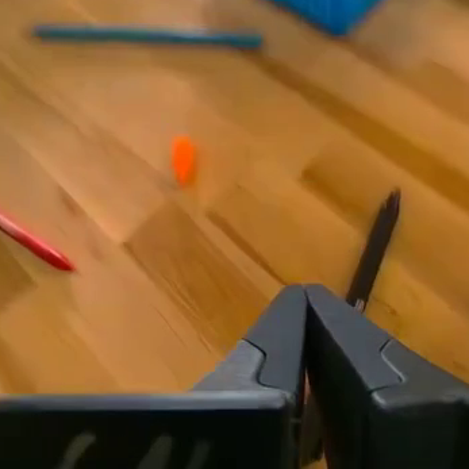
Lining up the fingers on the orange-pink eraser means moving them 5.8 centimetres left and 0.5 centimetres up.
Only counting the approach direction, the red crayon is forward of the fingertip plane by 12.5 centimetres.
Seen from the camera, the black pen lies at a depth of 21.7 centimetres.
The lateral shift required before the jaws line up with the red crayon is 14.8 centimetres left.
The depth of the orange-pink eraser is 24.7 centimetres.
